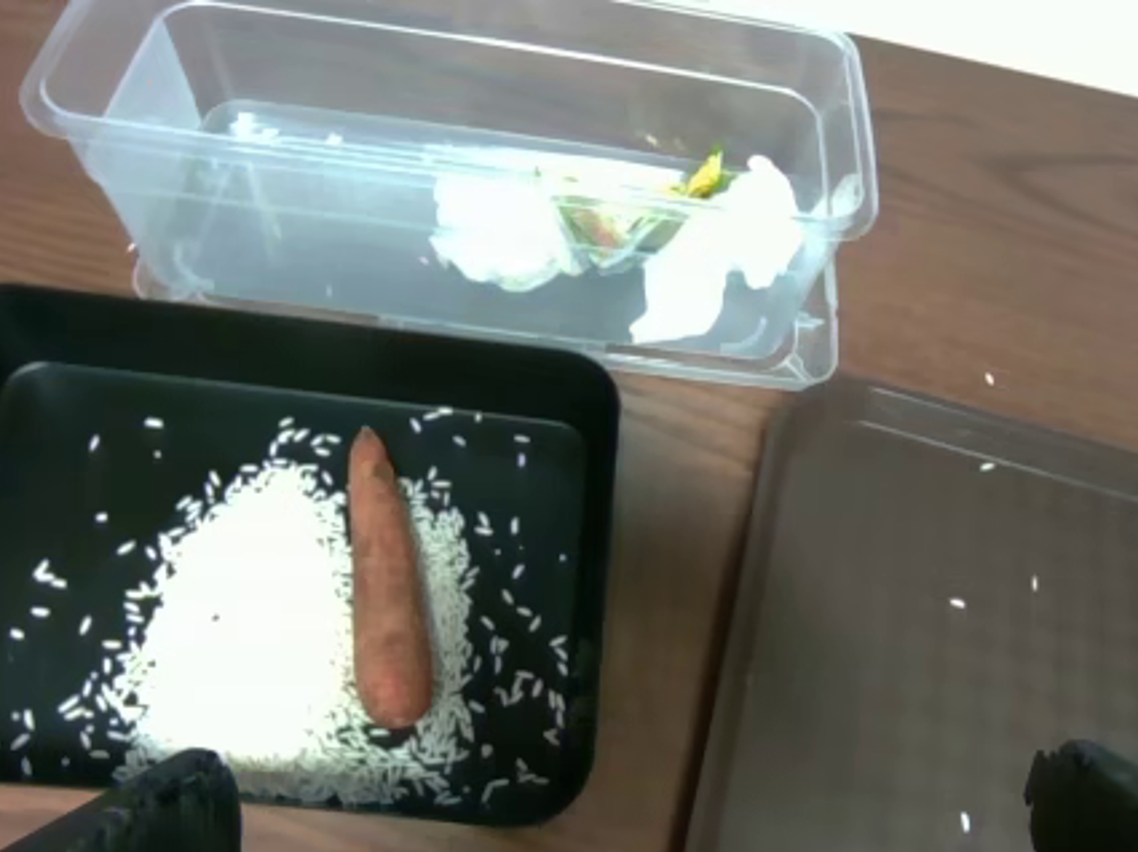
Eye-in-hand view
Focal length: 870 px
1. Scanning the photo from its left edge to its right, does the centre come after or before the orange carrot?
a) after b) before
a
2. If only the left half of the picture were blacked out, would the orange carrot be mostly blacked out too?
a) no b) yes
b
